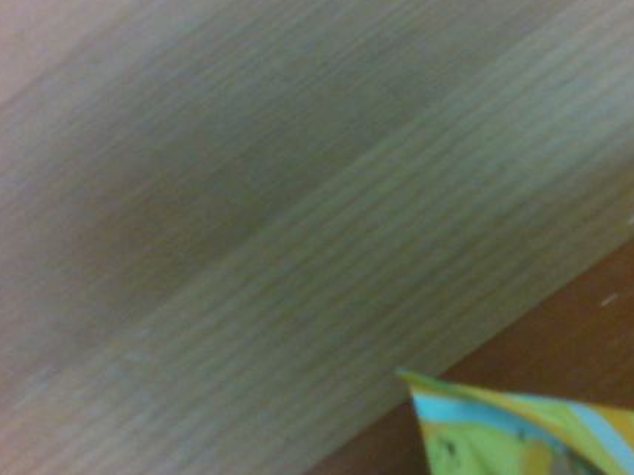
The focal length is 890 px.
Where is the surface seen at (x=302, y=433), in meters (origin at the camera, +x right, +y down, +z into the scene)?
(-0.002, 0.032, 0.148)

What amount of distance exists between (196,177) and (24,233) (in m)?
0.03

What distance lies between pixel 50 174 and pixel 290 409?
0.05m

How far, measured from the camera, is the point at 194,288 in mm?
143

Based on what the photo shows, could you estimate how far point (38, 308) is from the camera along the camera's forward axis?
0.466 feet

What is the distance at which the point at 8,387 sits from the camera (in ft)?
0.47

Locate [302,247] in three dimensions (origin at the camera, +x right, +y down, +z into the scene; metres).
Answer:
(-0.002, 0.002, 0.143)

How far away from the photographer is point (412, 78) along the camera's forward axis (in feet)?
0.46

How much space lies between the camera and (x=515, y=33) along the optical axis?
0.460 ft

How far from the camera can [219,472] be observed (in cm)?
14.8

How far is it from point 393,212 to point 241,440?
0.146ft

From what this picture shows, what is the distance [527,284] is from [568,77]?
0.114ft

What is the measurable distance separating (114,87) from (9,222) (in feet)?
0.09

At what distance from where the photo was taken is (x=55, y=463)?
146 millimetres

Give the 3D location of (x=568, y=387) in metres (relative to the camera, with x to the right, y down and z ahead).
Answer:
(0.043, 0.025, 0.150)

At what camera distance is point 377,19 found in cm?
13.9

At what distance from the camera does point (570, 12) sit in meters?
0.14
